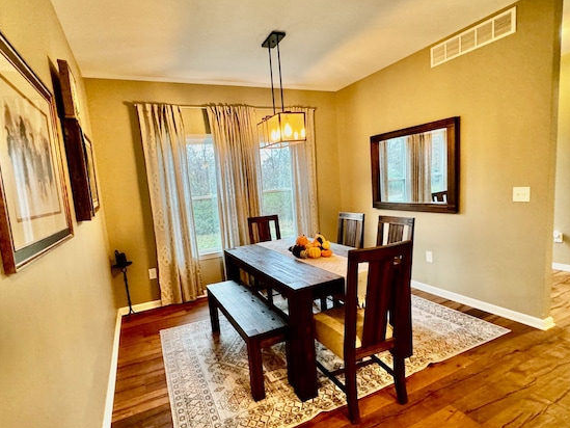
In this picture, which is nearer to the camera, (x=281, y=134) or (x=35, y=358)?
(x=35, y=358)

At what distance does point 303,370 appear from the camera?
1.89m

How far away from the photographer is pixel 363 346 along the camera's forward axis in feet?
5.79

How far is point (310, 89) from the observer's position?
14.6 feet

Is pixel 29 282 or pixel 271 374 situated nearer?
pixel 29 282

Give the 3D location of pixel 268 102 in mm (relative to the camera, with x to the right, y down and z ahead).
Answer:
(-222, -1465, 4127)

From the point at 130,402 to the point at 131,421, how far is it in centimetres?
19

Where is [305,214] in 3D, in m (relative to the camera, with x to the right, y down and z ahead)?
(0.29, 0.01, 4.38)

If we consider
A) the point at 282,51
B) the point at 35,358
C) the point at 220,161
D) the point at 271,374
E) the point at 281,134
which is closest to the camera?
the point at 35,358

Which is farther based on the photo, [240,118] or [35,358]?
[240,118]

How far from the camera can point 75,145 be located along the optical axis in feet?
6.10

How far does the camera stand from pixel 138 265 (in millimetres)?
3585

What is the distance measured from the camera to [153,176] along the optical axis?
352cm

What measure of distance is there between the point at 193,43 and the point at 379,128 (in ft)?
7.76

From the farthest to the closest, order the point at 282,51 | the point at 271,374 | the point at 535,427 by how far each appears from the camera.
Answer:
the point at 282,51, the point at 271,374, the point at 535,427

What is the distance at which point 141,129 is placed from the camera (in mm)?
3443

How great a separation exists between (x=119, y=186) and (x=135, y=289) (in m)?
1.20

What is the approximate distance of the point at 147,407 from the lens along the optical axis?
6.44ft

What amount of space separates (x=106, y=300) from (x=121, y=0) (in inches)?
89.9

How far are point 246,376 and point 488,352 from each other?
1.83 metres

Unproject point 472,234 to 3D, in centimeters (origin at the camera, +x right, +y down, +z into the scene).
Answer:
(185, 20, 307)

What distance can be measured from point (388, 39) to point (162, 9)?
206 centimetres

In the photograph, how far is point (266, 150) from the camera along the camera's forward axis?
4174 millimetres
